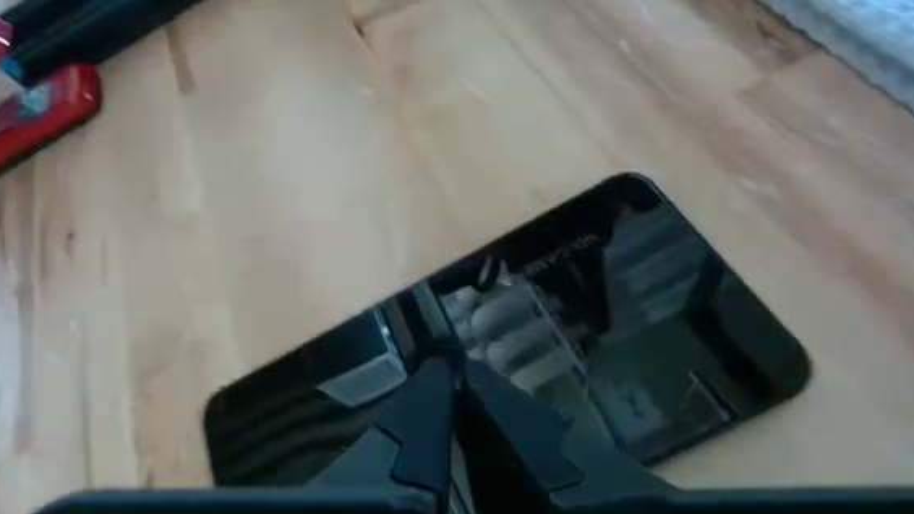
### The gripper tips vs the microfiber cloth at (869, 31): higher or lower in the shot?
lower

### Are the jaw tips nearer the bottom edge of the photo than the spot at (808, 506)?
no

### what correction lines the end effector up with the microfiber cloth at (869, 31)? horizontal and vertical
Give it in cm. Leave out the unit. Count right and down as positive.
12.7, -7.7

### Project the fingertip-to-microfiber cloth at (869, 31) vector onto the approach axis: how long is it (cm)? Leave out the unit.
7.8

